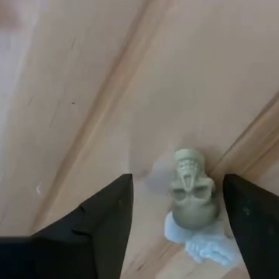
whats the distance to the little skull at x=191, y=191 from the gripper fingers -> Something like 0.009m.
